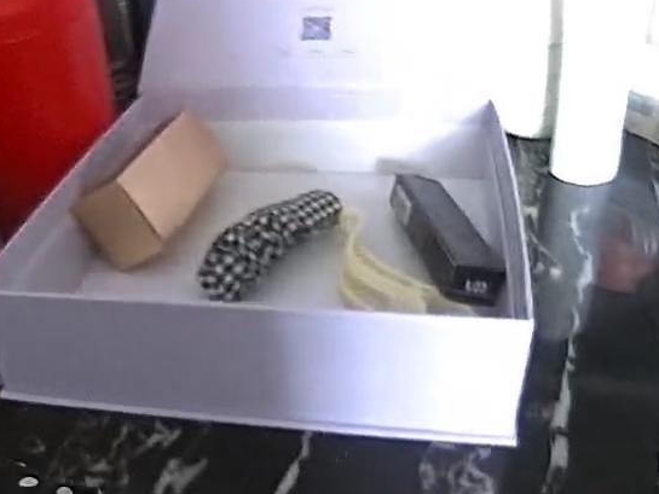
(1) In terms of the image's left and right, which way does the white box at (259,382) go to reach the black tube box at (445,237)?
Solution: right
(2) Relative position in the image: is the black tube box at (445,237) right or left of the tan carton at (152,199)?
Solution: right
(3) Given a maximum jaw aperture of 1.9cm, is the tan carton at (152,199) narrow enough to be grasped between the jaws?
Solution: no
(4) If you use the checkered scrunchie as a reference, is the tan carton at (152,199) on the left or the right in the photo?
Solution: left
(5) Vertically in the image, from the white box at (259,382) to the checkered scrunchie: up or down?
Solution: up
